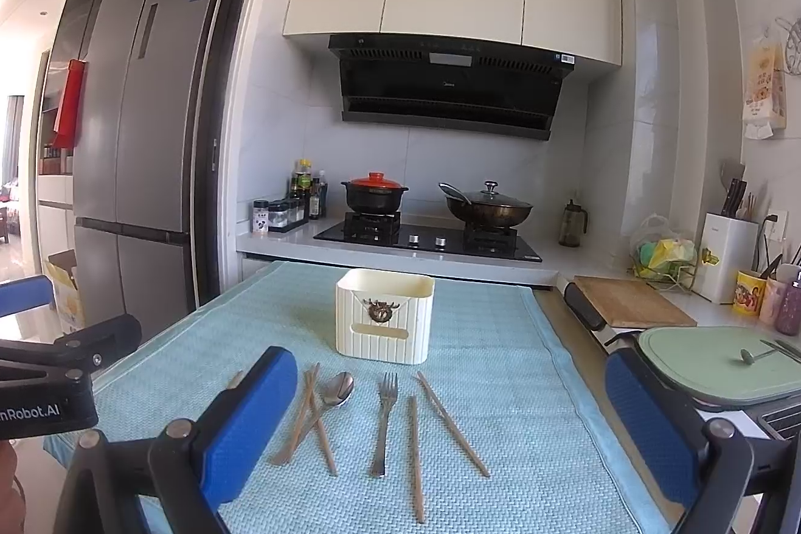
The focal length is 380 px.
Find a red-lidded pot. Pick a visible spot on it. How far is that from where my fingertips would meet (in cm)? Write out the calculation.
Where the fingertips would meet: at (453, 340), depth ≈ 12.9 cm
Red-lidded pot: at (372, 194), depth ≈ 129.2 cm
Ahead = object depth - fingertip depth = 129.2 - 12.9 = 116.3 cm
Right of the fingertips ≈ -27.4 cm
Down from the fingertips ≈ -18.9 cm
Total distance = √(ahead² + right² + down²) = √(116.3² + (-27.4)² + (-18.9)²) = 121.0 cm
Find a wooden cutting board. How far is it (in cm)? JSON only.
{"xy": [626, 301], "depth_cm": 78.8}
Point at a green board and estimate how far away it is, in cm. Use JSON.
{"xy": [697, 359], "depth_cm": 50.3}
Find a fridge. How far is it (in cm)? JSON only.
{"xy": [143, 202], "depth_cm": 100.4}
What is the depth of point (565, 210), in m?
1.534
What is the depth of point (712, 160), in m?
0.931
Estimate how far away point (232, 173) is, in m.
1.005
